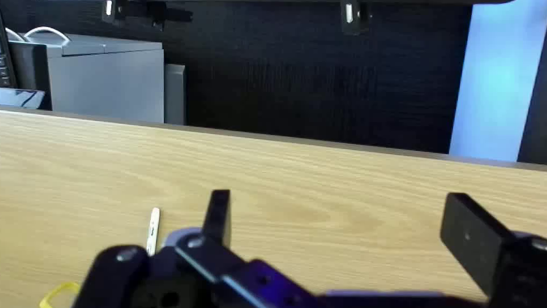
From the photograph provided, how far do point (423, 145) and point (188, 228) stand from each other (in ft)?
2.891

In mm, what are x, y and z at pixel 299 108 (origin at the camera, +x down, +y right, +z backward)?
(-144, 83, -1258)

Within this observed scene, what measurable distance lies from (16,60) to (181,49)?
57.7 cm

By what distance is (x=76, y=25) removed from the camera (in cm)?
135.6

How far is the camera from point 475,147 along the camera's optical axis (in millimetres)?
911

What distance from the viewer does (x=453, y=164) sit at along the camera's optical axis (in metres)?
0.440

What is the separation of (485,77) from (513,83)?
0.583ft

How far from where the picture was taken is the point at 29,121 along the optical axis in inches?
22.31

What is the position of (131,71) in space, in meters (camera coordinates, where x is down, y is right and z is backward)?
(-0.232, -0.402, -1.106)

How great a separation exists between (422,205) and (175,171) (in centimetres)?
31.9

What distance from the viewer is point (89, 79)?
3.066 ft

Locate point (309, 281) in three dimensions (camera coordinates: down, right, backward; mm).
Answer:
(173, 48, -531)

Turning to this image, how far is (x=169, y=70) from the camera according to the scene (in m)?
1.302

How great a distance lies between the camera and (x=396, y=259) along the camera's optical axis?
1.613 ft

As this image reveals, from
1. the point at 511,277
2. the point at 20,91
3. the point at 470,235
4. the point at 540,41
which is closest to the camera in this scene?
the point at 511,277

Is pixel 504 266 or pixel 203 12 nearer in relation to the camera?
pixel 504 266

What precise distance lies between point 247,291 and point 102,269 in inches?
1.59

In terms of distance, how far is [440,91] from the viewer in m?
1.144

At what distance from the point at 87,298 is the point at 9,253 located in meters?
0.705

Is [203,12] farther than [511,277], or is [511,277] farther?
[203,12]

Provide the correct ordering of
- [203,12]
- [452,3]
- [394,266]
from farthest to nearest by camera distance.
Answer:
[203,12] > [394,266] > [452,3]

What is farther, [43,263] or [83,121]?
[43,263]

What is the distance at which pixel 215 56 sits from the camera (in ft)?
4.169
